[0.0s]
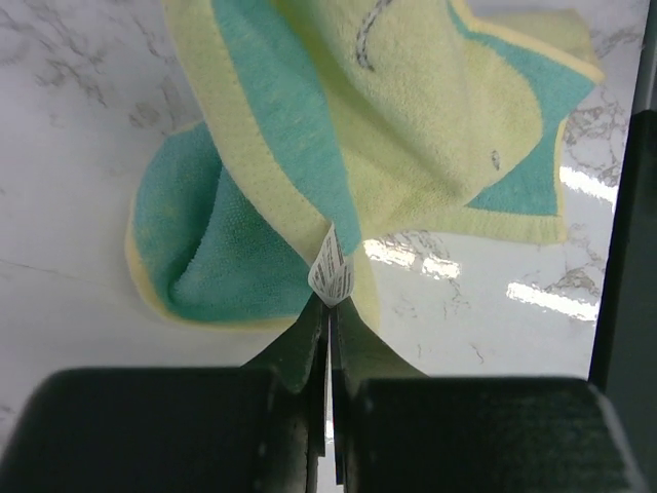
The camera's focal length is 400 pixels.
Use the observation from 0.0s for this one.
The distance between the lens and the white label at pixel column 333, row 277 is 13 cm.
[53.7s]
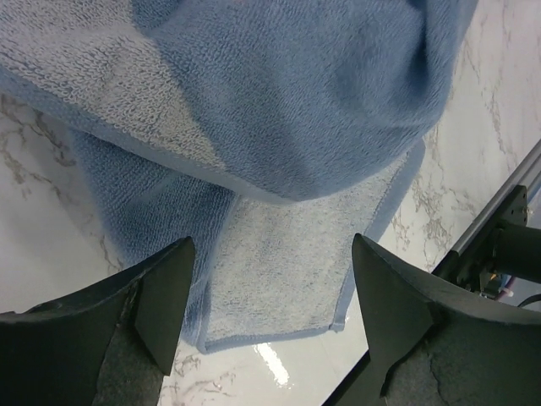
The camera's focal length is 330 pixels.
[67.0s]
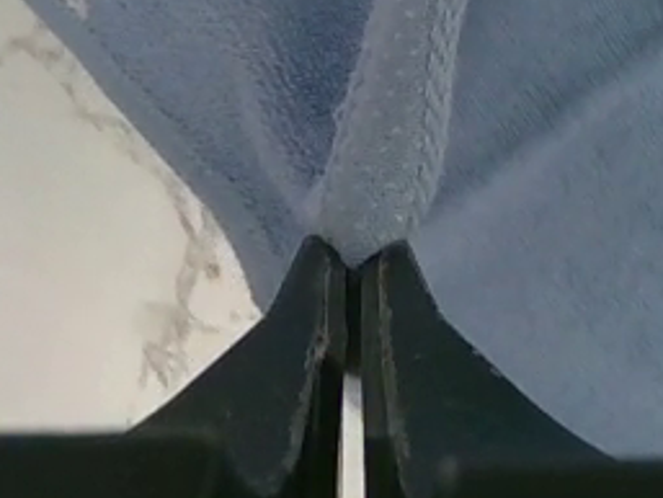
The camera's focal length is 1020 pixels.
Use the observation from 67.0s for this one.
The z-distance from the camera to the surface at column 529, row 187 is 27 cm.
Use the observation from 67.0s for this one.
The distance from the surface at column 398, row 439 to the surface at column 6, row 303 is 23 cm.
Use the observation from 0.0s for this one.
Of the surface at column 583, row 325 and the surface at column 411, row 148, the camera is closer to the surface at column 411, row 148.
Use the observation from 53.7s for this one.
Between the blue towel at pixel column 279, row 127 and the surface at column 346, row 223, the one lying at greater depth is the surface at column 346, row 223.
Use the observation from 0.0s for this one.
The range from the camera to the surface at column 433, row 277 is 22 cm.
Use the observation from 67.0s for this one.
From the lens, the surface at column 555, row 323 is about 28 cm away.
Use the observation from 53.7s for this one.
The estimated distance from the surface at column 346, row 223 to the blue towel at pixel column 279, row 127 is 12 cm.
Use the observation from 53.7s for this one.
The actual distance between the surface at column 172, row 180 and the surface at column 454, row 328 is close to 12 cm.
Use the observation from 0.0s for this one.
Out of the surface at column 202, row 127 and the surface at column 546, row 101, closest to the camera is the surface at column 202, row 127.
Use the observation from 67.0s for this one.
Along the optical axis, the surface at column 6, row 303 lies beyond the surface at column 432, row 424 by 21 cm.
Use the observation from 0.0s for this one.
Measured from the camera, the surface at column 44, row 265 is 17 cm away.
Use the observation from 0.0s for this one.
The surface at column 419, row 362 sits 21 cm from the camera.
